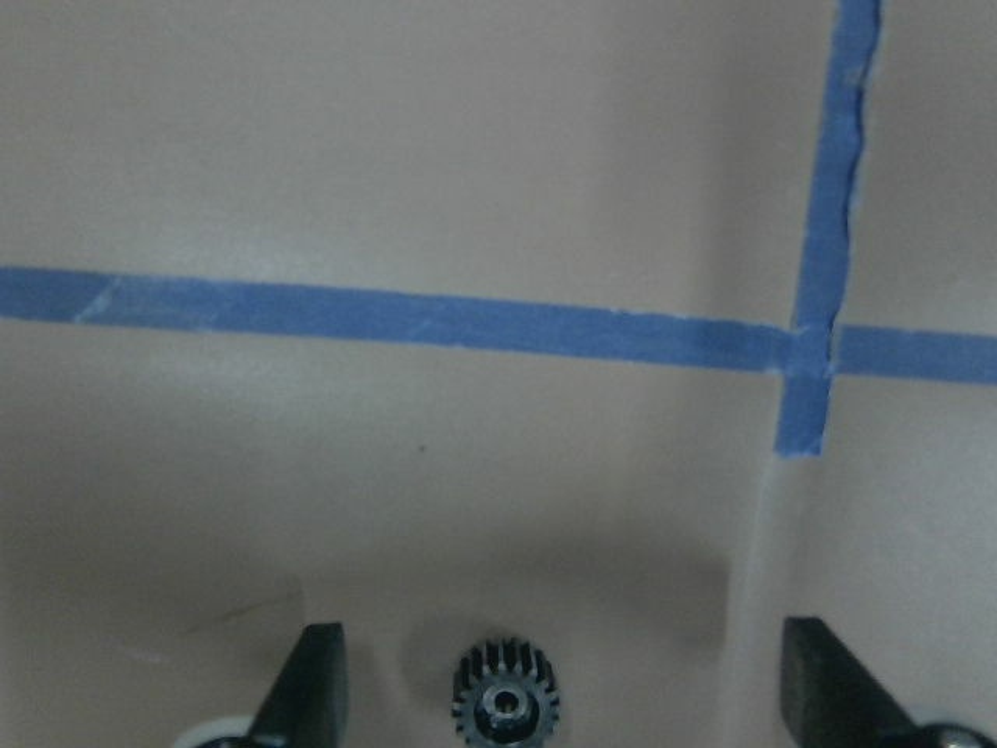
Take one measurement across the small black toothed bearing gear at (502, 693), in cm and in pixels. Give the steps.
Actual span ≈ 2.1 cm
Edges: (454, 693), (558, 693)
Span in the image = 558 − 454 = 104 px
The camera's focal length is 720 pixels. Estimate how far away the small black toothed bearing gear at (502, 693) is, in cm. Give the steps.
Distance from the camera = focal length × actual span ÷ span in the image = 720 × 2.1 ÷ 104 = 14.5 cm
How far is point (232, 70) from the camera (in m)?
0.134
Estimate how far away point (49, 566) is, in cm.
14.6
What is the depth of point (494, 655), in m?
0.150
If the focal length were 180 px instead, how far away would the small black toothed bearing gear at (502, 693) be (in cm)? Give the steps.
Distance from the camera = focal length × actual span ÷ span in the image = 180 × 2.1 ÷ 104 = 3.6 cm
